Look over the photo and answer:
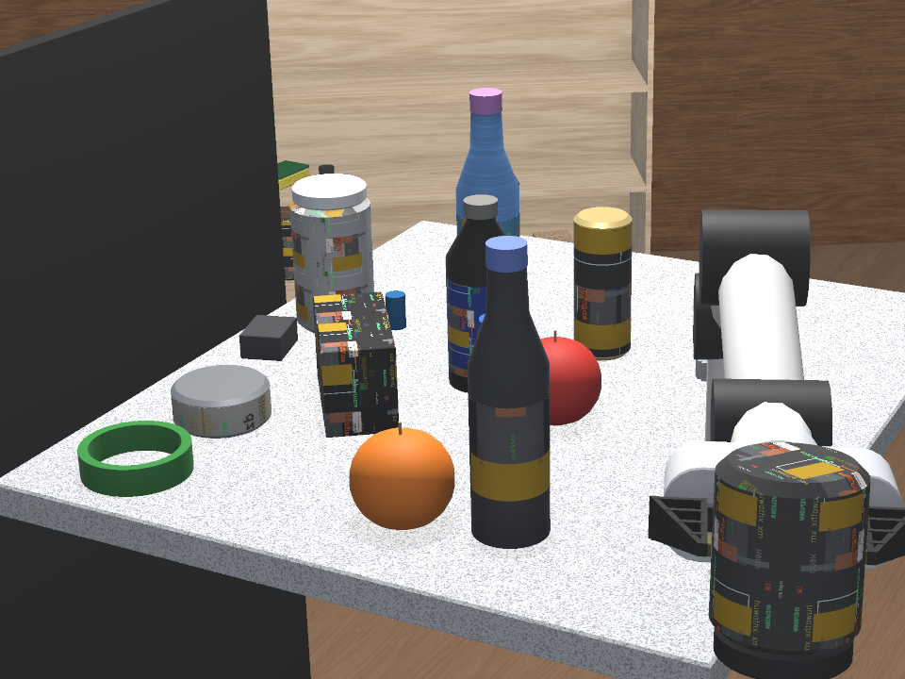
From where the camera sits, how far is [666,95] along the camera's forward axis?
173.58 inches

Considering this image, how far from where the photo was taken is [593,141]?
341.4 cm

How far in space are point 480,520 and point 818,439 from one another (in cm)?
33.5

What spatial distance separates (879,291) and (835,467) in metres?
0.955

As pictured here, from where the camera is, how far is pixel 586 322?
1.667 m

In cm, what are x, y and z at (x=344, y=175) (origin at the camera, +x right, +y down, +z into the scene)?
(-10.4, -15.7, 175.3)

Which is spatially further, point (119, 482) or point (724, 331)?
point (119, 482)

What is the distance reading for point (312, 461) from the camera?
1.502 meters

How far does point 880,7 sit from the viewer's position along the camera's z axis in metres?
4.352

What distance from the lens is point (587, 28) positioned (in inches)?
131.14

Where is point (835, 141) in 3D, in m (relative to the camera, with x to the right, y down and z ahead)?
(0.941, -0.485, 4.475)

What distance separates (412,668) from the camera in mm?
2839

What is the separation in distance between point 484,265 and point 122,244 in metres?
0.505

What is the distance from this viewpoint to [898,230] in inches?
180.00

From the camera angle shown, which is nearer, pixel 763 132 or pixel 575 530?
pixel 575 530

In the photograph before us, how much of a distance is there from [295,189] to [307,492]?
0.378 m

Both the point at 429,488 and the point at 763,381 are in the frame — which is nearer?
the point at 763,381
